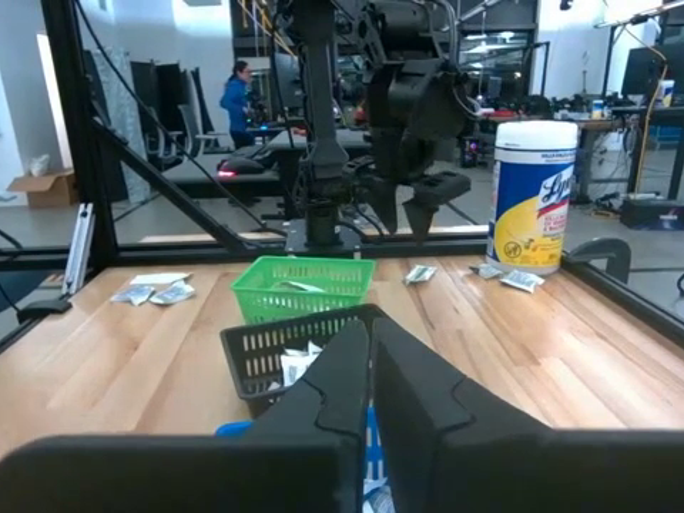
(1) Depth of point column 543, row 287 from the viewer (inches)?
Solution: 25 inches
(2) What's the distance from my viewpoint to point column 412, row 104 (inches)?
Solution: 18 inches
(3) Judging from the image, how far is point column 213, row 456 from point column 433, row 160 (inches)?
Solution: 21 inches
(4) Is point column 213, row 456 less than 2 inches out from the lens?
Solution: yes
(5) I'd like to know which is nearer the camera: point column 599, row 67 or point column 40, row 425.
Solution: point column 40, row 425
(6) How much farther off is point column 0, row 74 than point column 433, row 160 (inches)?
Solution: 129 inches
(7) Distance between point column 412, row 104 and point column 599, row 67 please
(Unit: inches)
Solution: 184 inches
